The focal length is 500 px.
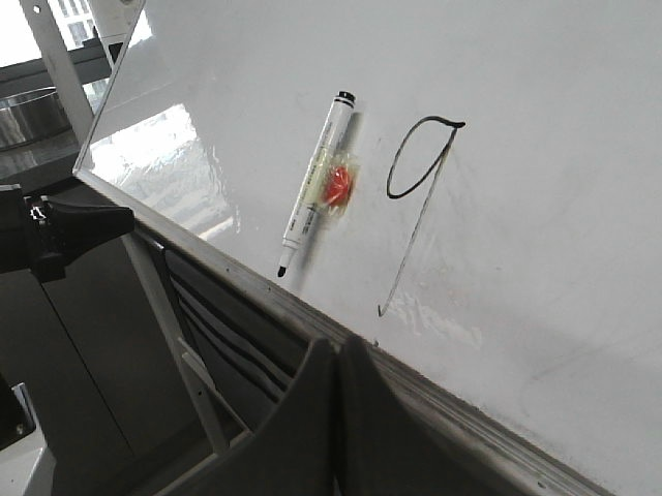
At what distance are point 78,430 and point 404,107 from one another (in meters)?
1.150

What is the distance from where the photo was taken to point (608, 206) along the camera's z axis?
23.7cm

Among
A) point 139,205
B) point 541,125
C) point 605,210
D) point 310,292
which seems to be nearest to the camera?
point 605,210

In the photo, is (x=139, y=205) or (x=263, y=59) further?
(x=139, y=205)

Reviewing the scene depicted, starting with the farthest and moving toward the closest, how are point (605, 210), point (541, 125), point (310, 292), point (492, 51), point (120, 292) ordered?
point (120, 292)
point (310, 292)
point (492, 51)
point (541, 125)
point (605, 210)

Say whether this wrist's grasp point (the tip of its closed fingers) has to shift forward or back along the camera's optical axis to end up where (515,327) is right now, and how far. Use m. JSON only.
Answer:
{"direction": "forward", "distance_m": 0.131}

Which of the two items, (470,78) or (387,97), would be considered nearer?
(470,78)

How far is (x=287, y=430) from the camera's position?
0.249 feet

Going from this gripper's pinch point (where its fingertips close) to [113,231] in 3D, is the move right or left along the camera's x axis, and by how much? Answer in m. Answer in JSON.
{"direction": "left", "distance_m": 0.195}

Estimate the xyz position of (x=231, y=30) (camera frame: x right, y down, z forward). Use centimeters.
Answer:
(-11.8, -23.5, 57.8)

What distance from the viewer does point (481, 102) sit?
30.2cm

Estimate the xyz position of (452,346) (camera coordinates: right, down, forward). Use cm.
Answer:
(6.2, 5.8, 26.8)

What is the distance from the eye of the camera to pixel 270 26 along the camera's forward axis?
512 mm

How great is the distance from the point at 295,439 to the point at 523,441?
0.194m

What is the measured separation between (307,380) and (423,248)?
21.7 centimetres

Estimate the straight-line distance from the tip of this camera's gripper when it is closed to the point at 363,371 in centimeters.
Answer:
2.5

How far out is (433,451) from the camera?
0.228ft

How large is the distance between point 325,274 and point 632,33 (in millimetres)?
223

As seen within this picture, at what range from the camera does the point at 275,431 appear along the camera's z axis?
7.6 cm

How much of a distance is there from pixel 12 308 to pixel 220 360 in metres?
0.615

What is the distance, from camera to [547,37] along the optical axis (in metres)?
0.284

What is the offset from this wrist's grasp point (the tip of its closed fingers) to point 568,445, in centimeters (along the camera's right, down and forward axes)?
(10.1, 5.9, 10.6)

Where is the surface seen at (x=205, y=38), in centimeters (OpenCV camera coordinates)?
(-15.9, -24.3, 62.4)

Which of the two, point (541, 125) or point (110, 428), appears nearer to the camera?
point (541, 125)

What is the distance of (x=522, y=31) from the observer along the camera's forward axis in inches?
11.64

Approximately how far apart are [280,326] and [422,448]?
0.994 ft

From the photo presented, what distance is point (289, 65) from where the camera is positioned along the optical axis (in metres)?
0.464
